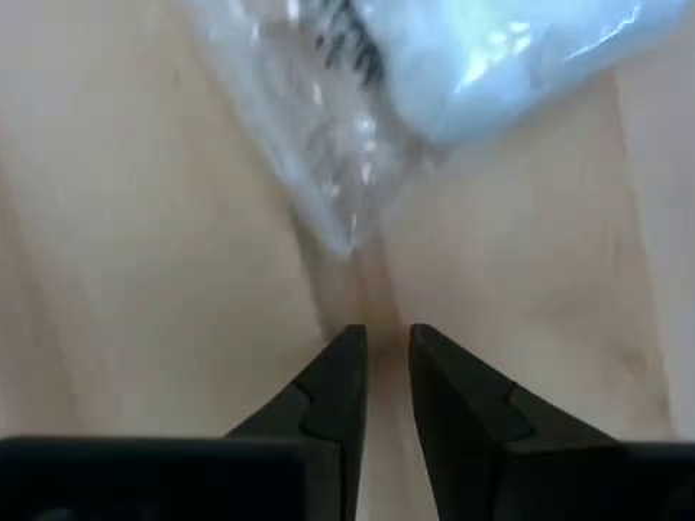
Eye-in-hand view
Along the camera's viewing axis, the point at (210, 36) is 3.9in out.
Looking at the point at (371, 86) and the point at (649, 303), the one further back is the point at (649, 303).
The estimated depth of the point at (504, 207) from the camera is 4.5in.
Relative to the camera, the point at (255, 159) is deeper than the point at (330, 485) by 2.2in.
